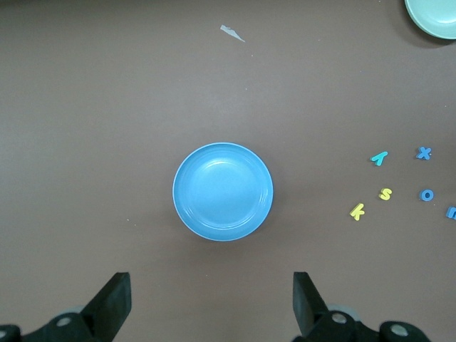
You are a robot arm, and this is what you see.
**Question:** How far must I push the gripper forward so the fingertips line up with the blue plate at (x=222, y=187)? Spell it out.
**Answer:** Forty centimetres

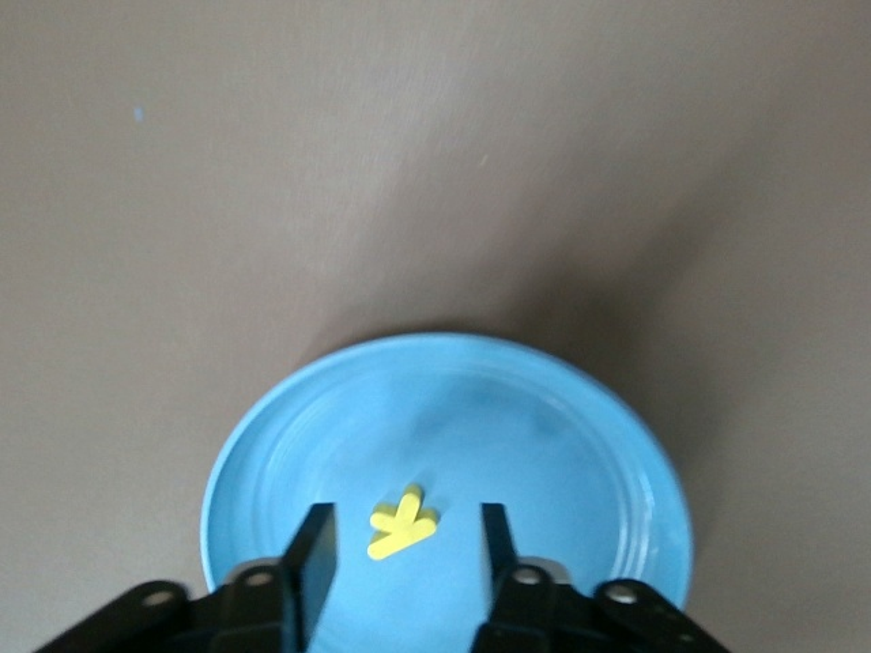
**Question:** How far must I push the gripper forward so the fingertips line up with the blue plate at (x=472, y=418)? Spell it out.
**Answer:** Five centimetres

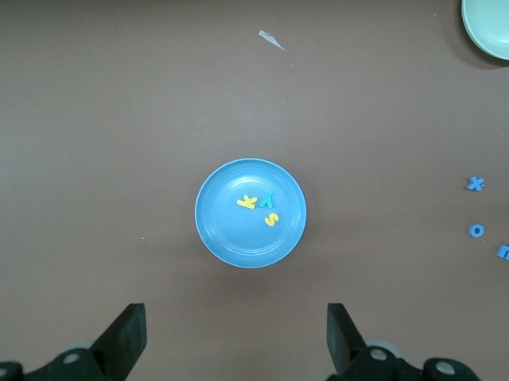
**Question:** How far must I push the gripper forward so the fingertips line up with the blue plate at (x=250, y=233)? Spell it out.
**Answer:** Forty centimetres

